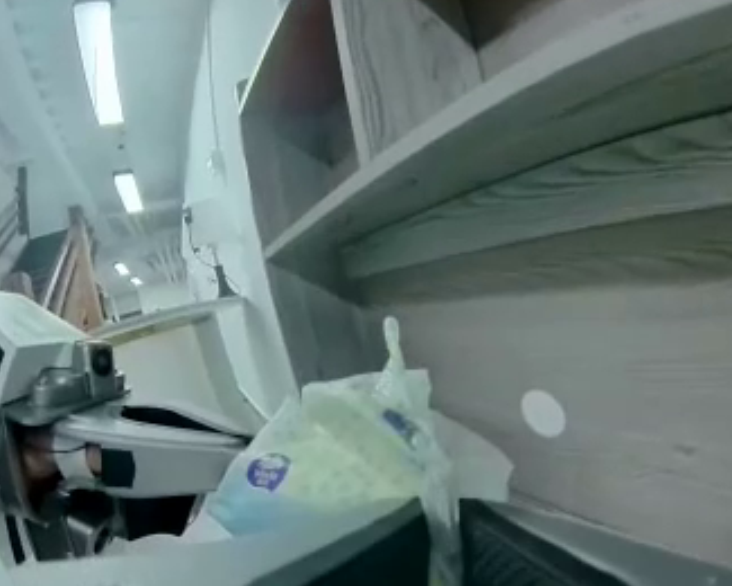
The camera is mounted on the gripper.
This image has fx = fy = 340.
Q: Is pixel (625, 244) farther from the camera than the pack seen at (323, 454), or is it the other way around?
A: pixel (625, 244)
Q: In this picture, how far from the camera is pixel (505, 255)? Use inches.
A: around 11.0 inches
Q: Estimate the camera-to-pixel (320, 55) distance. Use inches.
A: around 14.6 inches
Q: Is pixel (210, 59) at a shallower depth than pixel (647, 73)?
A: no
